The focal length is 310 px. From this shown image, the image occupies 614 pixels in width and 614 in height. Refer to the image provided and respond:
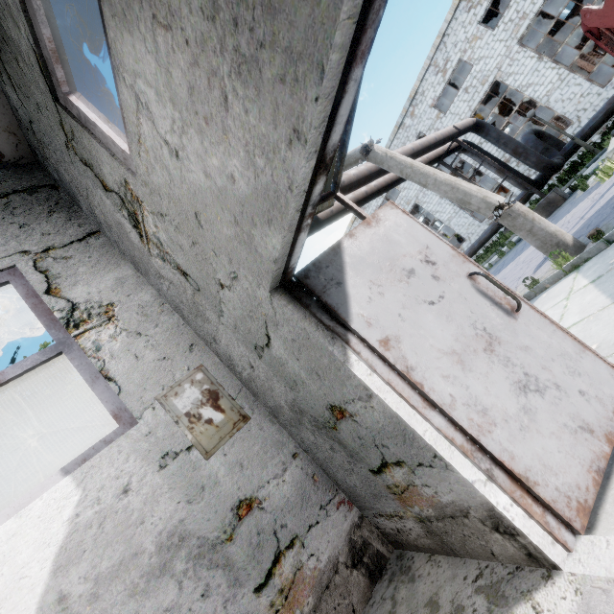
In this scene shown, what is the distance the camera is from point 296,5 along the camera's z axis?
102cm

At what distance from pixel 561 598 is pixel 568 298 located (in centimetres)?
414

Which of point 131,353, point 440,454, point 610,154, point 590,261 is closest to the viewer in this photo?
point 440,454

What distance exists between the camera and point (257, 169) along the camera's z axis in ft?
5.08

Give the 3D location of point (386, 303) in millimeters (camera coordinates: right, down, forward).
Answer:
(549, -23, 2131)

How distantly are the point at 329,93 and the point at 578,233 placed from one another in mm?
7924

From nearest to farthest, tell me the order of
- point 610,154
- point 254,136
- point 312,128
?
point 312,128 → point 254,136 → point 610,154

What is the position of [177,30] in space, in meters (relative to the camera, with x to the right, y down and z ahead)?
(-0.60, -1.29, 1.43)

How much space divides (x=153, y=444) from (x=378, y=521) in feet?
7.44

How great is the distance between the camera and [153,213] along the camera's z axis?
2691 millimetres

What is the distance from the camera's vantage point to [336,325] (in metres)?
2.03

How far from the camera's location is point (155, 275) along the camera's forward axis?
141 inches

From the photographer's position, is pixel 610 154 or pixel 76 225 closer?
pixel 76 225

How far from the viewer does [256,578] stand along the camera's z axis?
2.61 metres

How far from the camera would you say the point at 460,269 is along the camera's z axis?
237 cm

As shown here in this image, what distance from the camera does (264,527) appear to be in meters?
2.82

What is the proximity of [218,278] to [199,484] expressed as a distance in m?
1.95

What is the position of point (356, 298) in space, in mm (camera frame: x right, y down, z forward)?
(340, -56, 2115)

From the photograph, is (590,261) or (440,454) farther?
(590,261)

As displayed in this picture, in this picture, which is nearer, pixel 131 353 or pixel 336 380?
pixel 336 380

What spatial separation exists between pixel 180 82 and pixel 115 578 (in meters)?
3.48

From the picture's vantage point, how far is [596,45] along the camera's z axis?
89.7 feet

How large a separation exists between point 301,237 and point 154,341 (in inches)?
101
